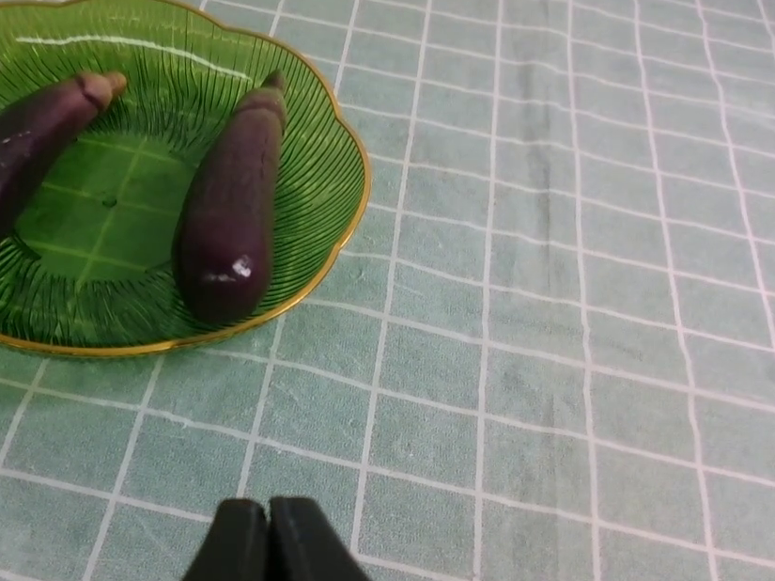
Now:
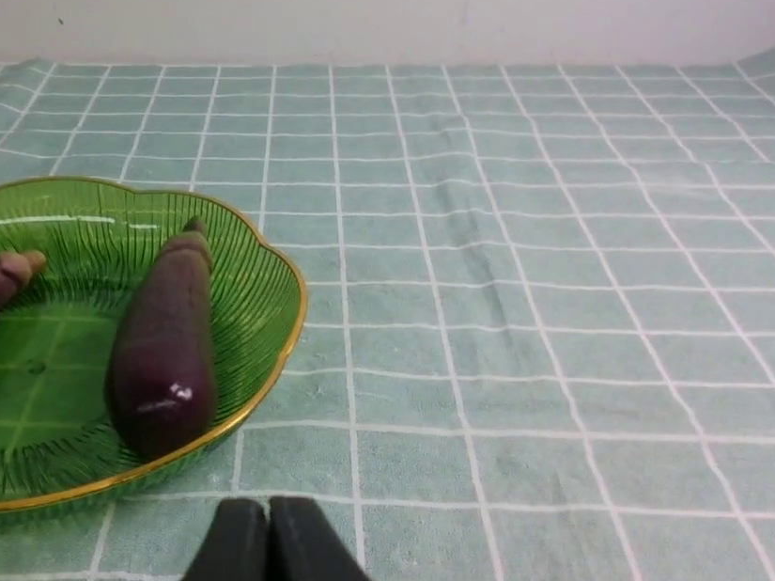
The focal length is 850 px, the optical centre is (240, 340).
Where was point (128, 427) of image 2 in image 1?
[189, 292]
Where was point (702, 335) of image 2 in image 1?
[725, 285]
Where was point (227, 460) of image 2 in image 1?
[270, 328]
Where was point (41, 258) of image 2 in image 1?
[123, 80]
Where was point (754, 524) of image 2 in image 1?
[709, 477]
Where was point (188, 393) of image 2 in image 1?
[247, 272]
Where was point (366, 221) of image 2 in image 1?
[443, 94]
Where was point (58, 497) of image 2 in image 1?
[124, 352]
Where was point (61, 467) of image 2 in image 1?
[124, 307]
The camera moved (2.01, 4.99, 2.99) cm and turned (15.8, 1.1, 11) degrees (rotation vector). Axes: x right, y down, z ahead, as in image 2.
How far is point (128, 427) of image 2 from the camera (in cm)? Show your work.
In image 1: (189, 292)
Lens distortion: small
Without the rotation = (189, 292) rotated by (-15.8, -1.1, -11) degrees = (186, 541)
Parallax in y = 541 - 427 = 114 px
Pixels from centre = 541 - 340 = 201 px
Depth = (focal length * move down - pixels from centre * move ahead) / parallax = (850 * 4.99 - 201 * 2.99) / 114 = (4241.5 - 600.99) / 114 = 3640.51 / 114 = 31.9 cm
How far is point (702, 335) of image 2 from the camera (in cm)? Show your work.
In image 1: (725, 285)
Lens distortion: small
Without the rotation = (725, 285) rotated by (-15.8, -1.1, -11) degrees = (709, 429)
Parallax in y = 429 - 335 = 94 px
Pixels from centre = 429 - 340 = 89 px
Depth = (focal length * move down - pixels from centre * move ahead) / parallax = (850 * 4.99 - 89 * 2.99) / 94 = (4241.5 - 266.11) / 94 = 3975.39 / 94 = 42.3 cm
